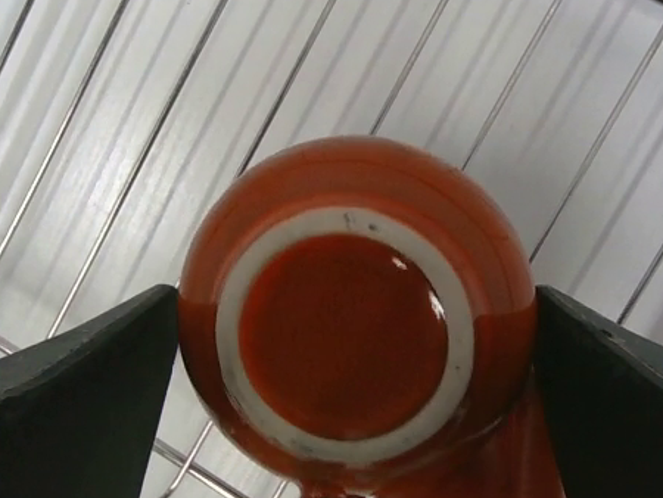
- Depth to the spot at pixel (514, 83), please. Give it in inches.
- Roughly 7.2 inches.
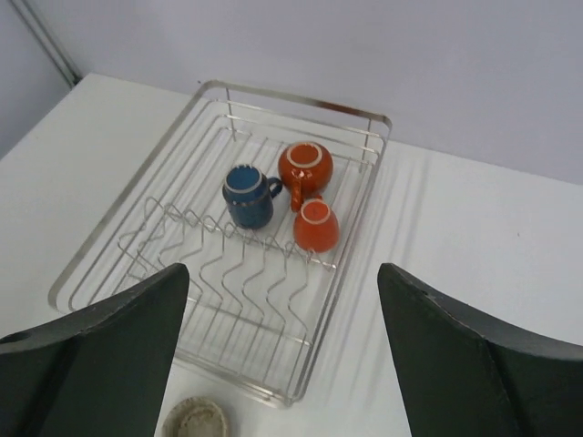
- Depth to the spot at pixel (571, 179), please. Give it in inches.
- Roughly 21.9 inches.
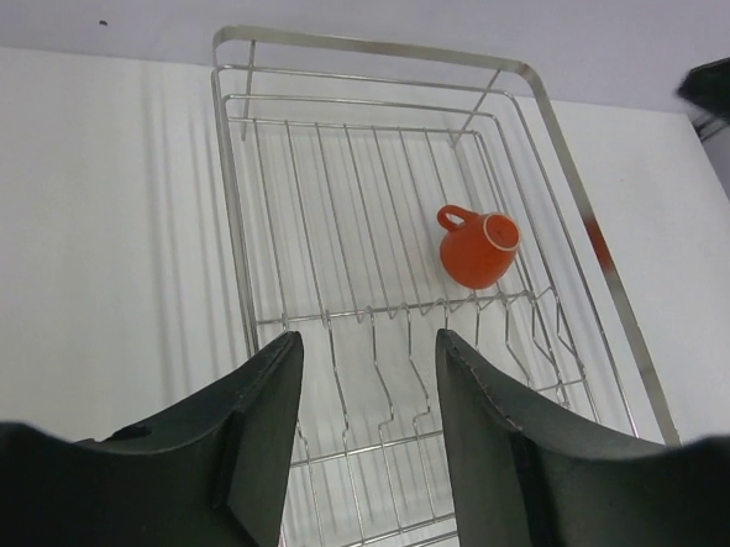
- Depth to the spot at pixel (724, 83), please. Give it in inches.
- Roughly 7.9 inches.
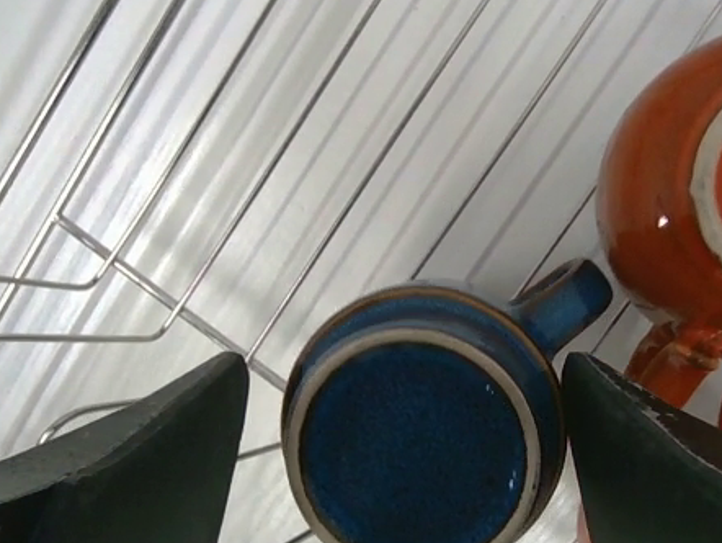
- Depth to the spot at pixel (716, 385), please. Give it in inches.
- Roughly 7.8 inches.
